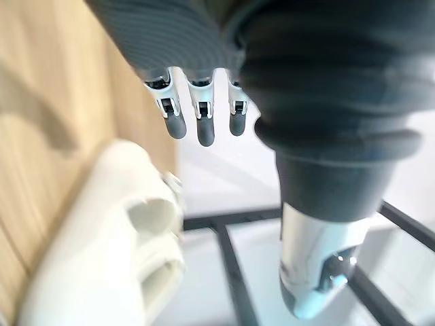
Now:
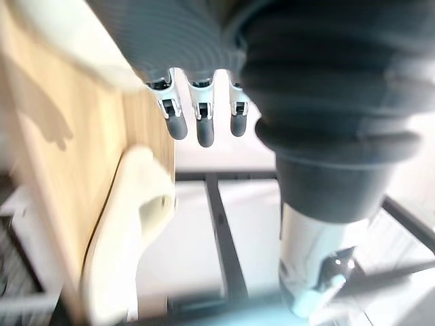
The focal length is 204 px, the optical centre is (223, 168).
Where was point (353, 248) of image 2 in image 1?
on the gripper
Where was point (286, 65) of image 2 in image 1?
on the gripper
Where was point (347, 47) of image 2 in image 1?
on the gripper
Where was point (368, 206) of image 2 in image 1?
on the gripper
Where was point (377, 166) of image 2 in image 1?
on the gripper
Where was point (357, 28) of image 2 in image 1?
on the gripper
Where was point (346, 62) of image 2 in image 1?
on the gripper
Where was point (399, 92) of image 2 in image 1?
on the gripper
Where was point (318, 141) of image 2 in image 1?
on the gripper
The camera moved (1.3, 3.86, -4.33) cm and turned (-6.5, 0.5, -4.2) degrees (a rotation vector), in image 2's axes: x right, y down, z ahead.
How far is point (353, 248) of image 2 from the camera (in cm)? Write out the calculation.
Same point in image 1: it moves with the camera, so can't triangulate
Depth ≈ 6.1 cm
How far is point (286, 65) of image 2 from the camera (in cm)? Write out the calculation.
Same point in image 1: it moves with the camera, so can't triangulate
Depth ≈ 4.5 cm
